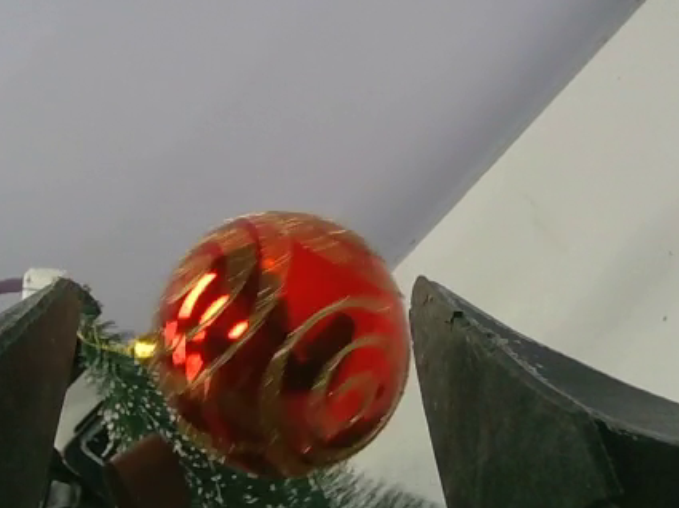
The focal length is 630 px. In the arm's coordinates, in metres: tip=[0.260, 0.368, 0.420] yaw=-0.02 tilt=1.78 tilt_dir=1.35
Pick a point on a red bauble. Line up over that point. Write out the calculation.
Red bauble: pixel (281, 328)
Where the gripper would land: below the picture
Gap right in the picture ~ 0.003 m
Gap up in the picture ~ -0.006 m (as if seen from straight overhead; perspective puts the point's pixel above the landing spot)
Picture right, in the arm's axes = (cos(yaw), sin(yaw)) = (cos(-0.02), sin(-0.02)) = (1.000, -0.020)
Picture up, in the arm's axes = (-sin(yaw), cos(yaw)) = (0.020, 1.000)
Move = gap right * picture right + gap up * picture up = 0.003 * (1.000, -0.020) + (-0.006) * (0.020, 1.000) = (0.003, -0.006) m
Goal = tip + move = (0.260, 0.368) + (0.003, -0.006) = (0.263, 0.362) m
Distance to move = sqrt(0.003**2 + (-0.006)**2) = 0.007 m
Already lined up (within 0.02 m)? 0.007 < 0.02, so yes
